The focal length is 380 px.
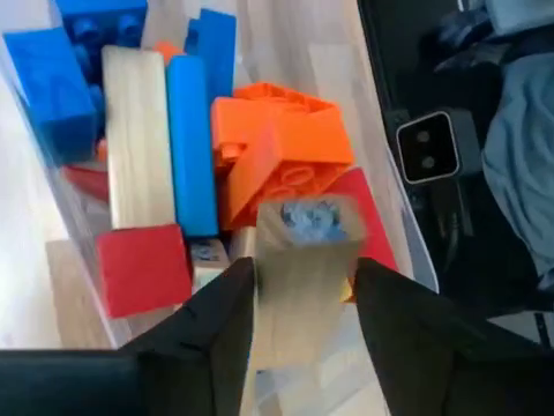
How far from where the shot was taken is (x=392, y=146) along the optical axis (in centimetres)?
28.5

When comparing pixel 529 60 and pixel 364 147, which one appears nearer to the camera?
pixel 364 147

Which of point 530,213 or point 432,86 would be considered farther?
point 432,86

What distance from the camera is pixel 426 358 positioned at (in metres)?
0.067

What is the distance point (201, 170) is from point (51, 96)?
0.189 feet

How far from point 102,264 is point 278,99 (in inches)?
4.09

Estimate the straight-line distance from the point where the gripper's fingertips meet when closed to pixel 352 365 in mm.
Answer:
168

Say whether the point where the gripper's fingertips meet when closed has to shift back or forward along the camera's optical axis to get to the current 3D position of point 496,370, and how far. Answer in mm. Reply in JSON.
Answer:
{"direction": "back", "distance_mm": 60}

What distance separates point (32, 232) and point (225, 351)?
14.7 cm

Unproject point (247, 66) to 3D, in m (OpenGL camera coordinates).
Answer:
(-0.019, 0.090, -0.238)

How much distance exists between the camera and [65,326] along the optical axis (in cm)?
17.2

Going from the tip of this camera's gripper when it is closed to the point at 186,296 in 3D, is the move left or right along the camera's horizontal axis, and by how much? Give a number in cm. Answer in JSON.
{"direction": "left", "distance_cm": 4.1}

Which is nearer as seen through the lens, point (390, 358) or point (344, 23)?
point (390, 358)

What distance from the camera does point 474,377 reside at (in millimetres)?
54

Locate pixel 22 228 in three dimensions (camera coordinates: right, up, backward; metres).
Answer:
(-0.117, -0.009, -0.168)

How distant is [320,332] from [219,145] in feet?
0.268

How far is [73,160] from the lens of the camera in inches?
5.82

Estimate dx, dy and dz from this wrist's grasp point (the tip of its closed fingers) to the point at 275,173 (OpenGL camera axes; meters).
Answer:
(-0.008, 0.032, -0.027)

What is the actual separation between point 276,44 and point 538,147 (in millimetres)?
475

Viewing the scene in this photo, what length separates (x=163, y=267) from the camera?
5.28 inches

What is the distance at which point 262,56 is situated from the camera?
245 millimetres

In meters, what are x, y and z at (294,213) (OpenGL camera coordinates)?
(0.005, -0.001, -0.105)

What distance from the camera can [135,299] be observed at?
0.423ft

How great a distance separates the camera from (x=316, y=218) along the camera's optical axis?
105 mm

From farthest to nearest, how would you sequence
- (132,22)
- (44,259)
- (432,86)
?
1. (432,86)
2. (44,259)
3. (132,22)

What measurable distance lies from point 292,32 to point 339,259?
20.5 centimetres

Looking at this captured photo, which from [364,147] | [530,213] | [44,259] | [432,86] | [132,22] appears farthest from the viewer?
[432,86]
